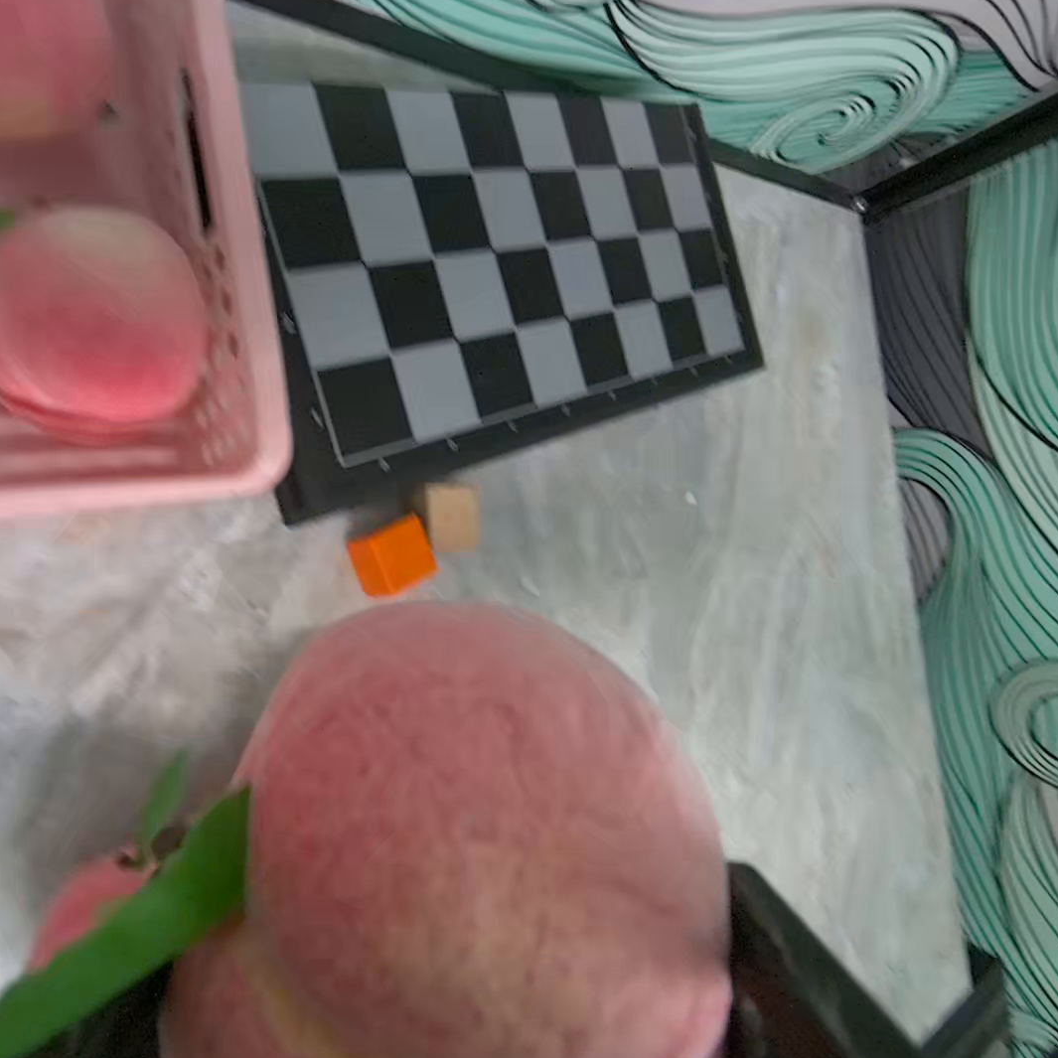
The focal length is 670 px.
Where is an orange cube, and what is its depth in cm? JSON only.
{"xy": [390, 556], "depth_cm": 32.0}
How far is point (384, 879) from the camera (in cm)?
7.1
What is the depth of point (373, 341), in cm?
31.0
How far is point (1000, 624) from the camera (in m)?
0.64
